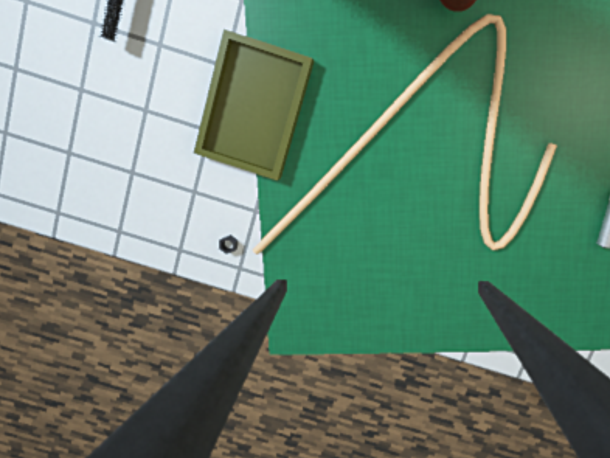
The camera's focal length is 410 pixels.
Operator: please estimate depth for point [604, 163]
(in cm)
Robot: About 27.1 centimetres.
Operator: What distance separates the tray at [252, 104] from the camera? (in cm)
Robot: About 30.7 centimetres.
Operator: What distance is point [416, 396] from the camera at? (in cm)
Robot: About 113.9 centimetres.
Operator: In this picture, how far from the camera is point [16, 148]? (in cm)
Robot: About 35.4 centimetres.
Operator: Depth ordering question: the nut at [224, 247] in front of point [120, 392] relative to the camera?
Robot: Yep.
